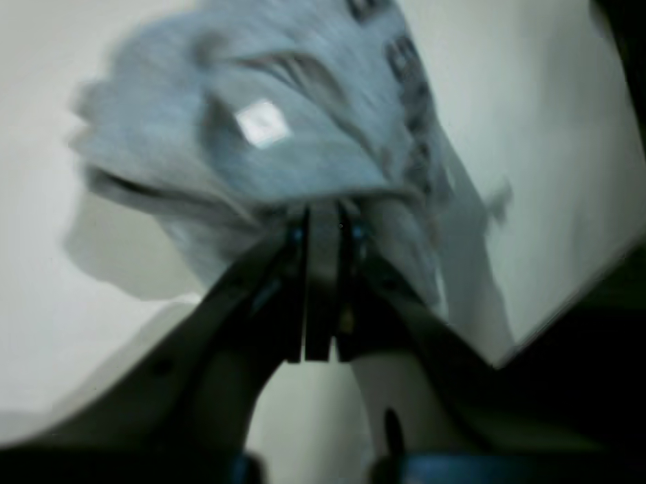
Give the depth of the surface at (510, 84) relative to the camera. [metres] Depth: 0.368 metres.
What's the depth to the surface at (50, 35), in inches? Its depth is about 7.6 inches.
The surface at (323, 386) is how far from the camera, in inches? Around 10.2 inches.
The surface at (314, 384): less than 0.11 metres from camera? no
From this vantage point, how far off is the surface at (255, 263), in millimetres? Close to 92 millimetres.
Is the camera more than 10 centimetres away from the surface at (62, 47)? yes
